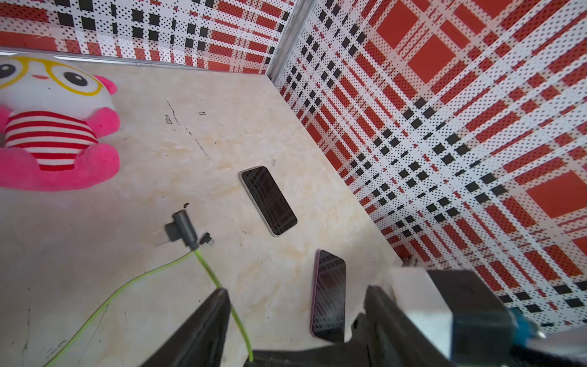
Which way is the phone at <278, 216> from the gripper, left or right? Left.
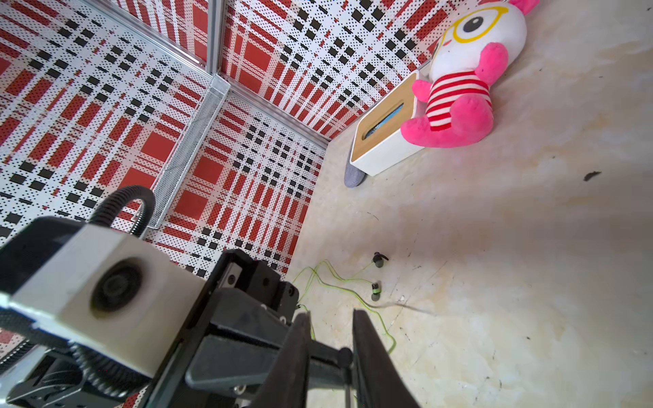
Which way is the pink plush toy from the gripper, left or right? Right.
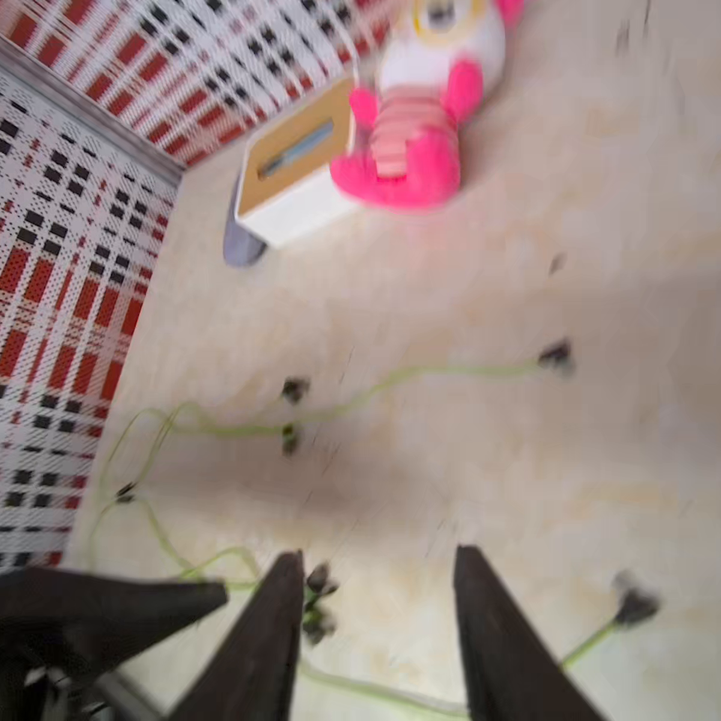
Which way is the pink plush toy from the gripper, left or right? Right.
